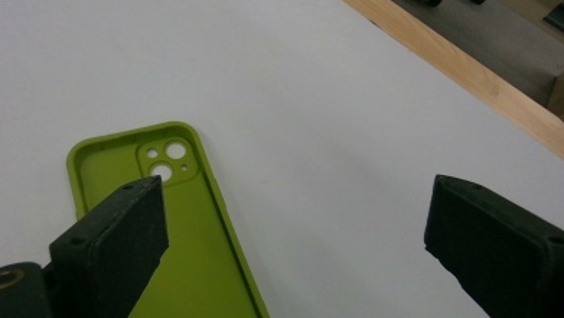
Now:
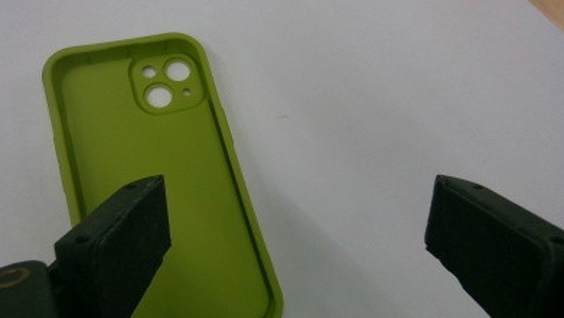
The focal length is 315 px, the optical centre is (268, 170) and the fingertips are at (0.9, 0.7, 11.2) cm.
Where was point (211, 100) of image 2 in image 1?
[205, 172]
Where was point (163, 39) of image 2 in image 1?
[163, 127]
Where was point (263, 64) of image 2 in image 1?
[245, 140]
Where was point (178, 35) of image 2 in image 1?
[175, 123]
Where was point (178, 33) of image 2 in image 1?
[175, 122]
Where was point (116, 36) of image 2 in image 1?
[124, 128]
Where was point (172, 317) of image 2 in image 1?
out of view
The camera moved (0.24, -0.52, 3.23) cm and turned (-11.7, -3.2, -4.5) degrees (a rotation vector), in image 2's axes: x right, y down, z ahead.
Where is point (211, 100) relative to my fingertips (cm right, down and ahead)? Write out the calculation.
Same point in image 1: (205, 172)
Lens distortion: small
Corrected for the turn = (205, 172) rotated by (11.7, 3.2, 4.5) degrees = (225, 103)
Disparity in x = 225 − 211 = 14 px
Pixels from centre = 225 − 268 = -43 px
Depth = (focal length × move right − pixels from centre × move ahead) / disparity = (315 × 0.24 − (-43) × 3.23) / 14 = (75.6 − (-138.89)) / 14 = 214.49 / 14 = 15.3 cm
Right of the camera = (x − centre x) × depth / focal length = (211 − 268) × 15.3 / 315 = -2.8 cm
Down from the camera = (y − centre y) × depth / focal length = (100 − 170) × 15.3 / 315 = -3.4 cm
Offset = (right, down, depth) − fingertips = (-2.8, -3.4, 15.3) − (0.9, 0.7, 11.2) = (-3.7, -4.1, 4.1) cm
Would the fingertips close on that exact spot? no
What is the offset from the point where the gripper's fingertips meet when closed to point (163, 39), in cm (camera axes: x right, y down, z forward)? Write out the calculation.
Same point in image 1: (163, 127)
Lens distortion: small
Corrected for the turn = (163, 127) rotated by (11.7, 3.2, 4.5) degrees = (184, 52)
Disparity in x = 184 − 163 = 21 px
Pixels from centre = 184 − 268 = -84 px
Depth = (focal length × move right − pixels from centre × move ahead) / disparity = (315 × 0.24 − (-84) × 3.23) / 21 = (75.6 − (-271.32)) / 21 = 346.92 / 21 = 16.5 cm
Right of the camera = (x − centre x) × depth / focal length = (163 − 268) × 16.5 / 315 = -5.5 cm
Down from the camera = (y − centre y) × depth / focal length = (39 − 170) × 16.5 / 315 = -6.9 cm
Offset = (right, down, depth) − fingertips = (-5.5, -6.9, 16.5) − (0.9, 0.7, 11.2) = (-6.4, -7.6, 5.3) cm
Would the fingertips close on that exact spot? no
